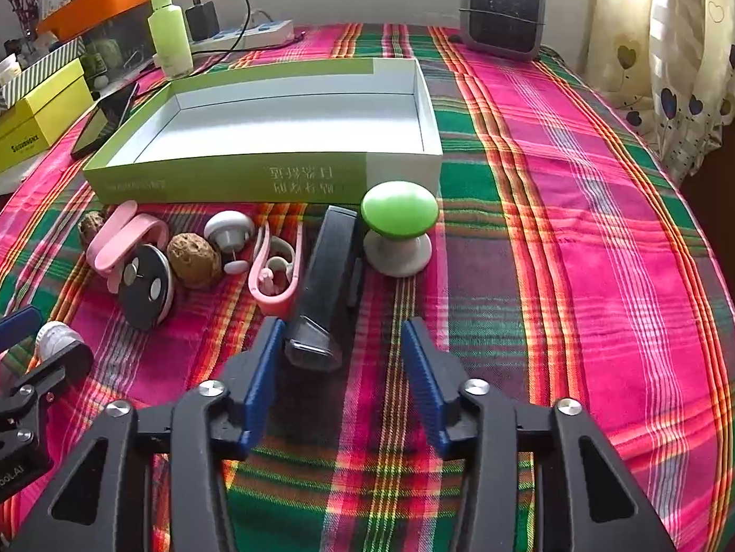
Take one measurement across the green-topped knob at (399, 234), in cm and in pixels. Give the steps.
True span ~ 4.4 cm
Endpoints: (399, 181), (399, 277)
Apparent span = 277 - 181 = 96 px
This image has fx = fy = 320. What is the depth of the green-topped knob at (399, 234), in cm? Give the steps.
Distance from the camera = focal length * true span / apparent span = 320 * 4.4 / 96 = 14.7 cm
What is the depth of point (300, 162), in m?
0.159
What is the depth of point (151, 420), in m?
0.065
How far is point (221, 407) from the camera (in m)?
0.071
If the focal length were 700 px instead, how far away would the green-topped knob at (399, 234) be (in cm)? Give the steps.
Distance from the camera = focal length * true span / apparent span = 700 * 4.4 / 96 = 32.1 cm
